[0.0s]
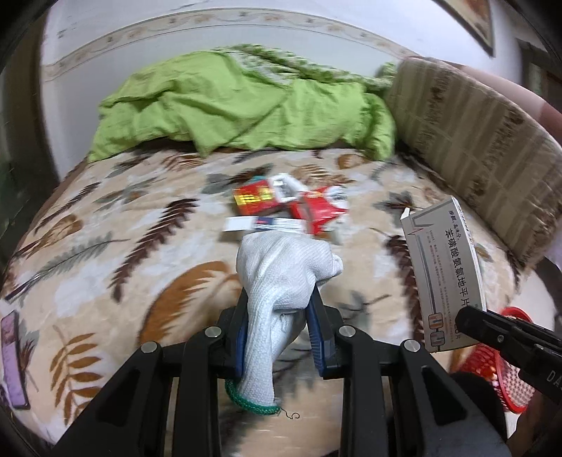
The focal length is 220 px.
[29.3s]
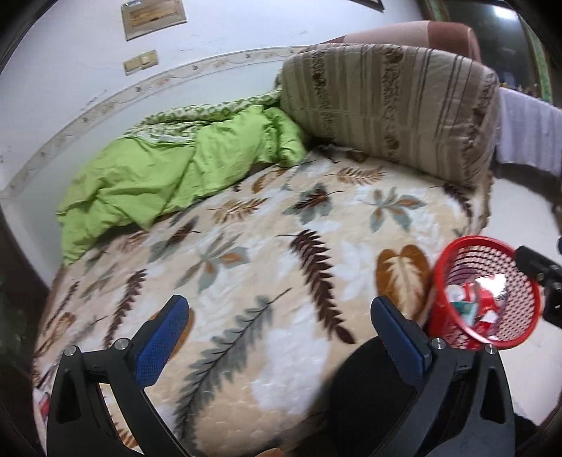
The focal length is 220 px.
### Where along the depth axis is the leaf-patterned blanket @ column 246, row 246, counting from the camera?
approx. 0.419 m

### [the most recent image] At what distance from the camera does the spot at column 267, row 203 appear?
approx. 0.544 m

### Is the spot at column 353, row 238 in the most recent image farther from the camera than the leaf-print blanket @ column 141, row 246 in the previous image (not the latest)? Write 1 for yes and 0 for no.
1

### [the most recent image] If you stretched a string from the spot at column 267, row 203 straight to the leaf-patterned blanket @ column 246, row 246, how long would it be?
approx. 0.165 m

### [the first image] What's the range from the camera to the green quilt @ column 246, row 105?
approx. 0.536 m

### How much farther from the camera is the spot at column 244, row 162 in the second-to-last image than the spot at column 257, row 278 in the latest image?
0.176 m

